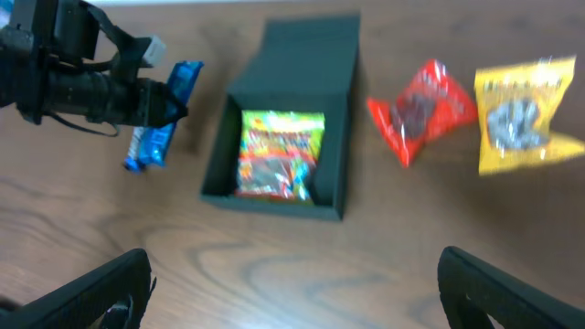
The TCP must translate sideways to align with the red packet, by 207 mm to the right.
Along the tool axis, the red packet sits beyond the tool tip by 353 mm.
